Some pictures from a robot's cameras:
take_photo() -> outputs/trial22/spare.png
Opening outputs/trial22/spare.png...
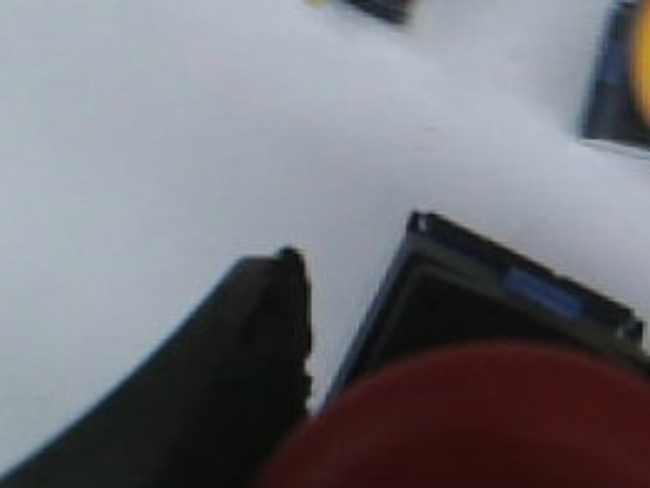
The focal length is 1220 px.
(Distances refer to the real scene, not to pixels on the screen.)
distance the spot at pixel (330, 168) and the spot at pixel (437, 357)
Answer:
15.7 cm
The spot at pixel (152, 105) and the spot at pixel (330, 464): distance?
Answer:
17.1 cm
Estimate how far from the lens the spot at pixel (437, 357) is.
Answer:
10.4 cm
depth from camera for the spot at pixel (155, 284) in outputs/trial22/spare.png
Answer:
26.2 cm
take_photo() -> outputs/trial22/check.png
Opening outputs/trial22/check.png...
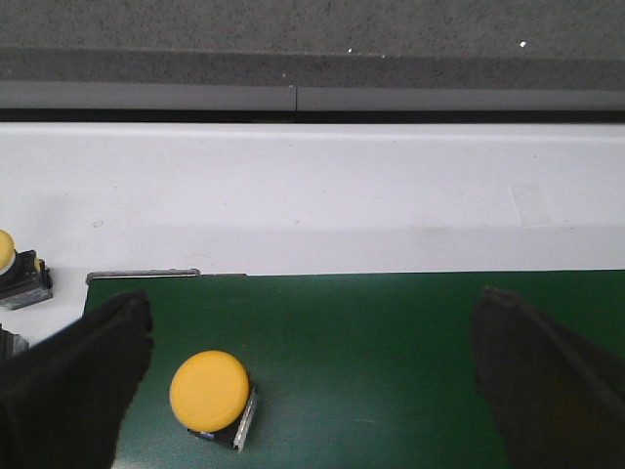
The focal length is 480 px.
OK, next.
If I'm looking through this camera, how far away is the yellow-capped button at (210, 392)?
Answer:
25.2 cm
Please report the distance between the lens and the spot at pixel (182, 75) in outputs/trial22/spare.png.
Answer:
26.0 cm
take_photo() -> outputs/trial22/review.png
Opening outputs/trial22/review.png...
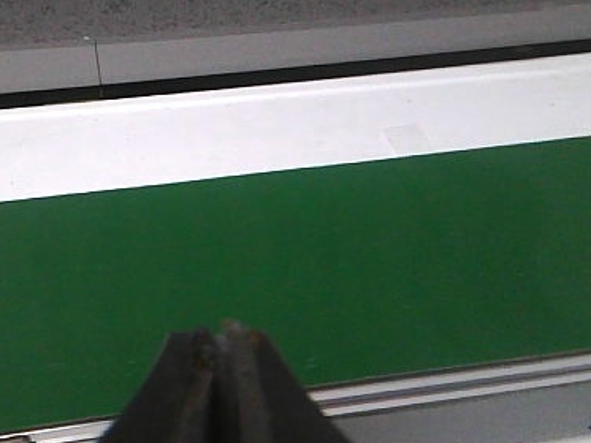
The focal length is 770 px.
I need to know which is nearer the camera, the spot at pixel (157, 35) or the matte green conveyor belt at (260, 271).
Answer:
the matte green conveyor belt at (260, 271)
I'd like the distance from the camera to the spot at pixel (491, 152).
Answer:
47.6 cm
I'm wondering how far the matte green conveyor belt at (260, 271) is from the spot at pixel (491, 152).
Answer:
16.9 cm
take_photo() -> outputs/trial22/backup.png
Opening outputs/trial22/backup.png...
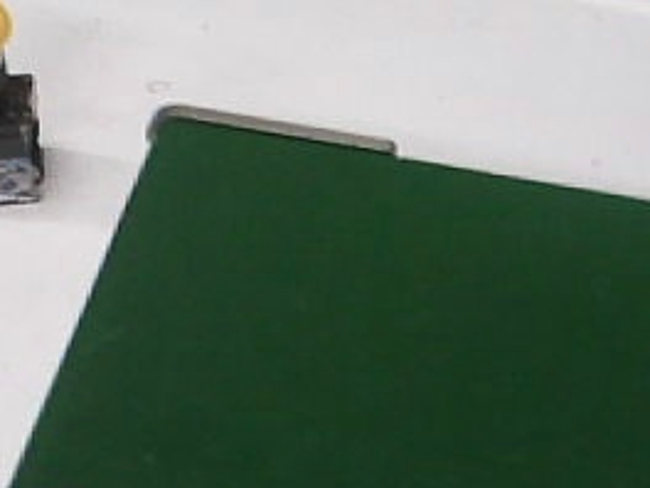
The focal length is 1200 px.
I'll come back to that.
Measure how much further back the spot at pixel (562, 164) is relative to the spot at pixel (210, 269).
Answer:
12.3 cm
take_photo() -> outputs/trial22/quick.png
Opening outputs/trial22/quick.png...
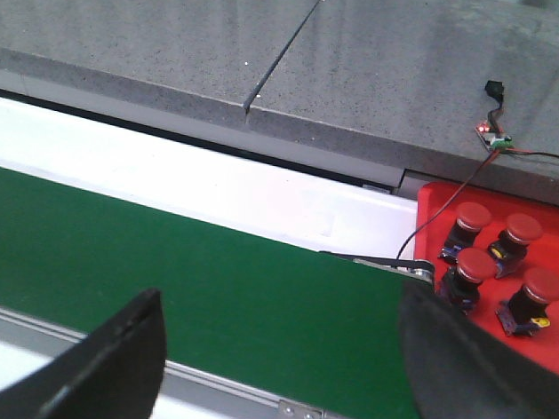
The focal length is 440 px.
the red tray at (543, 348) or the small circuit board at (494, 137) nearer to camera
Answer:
the red tray
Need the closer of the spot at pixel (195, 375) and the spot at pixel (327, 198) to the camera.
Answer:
the spot at pixel (195, 375)
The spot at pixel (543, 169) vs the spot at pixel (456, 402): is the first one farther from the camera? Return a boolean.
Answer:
true
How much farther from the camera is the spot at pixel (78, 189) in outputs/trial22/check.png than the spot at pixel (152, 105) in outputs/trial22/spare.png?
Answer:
19.0 cm
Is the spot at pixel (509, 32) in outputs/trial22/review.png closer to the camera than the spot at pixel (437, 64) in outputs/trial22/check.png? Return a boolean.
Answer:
false
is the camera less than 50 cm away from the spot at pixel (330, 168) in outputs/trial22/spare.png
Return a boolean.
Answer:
true
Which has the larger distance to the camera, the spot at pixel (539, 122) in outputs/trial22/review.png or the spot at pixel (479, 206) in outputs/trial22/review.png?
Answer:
the spot at pixel (539, 122) in outputs/trial22/review.png
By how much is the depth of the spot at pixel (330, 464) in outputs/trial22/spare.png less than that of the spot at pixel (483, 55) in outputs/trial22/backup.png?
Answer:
42.5 cm
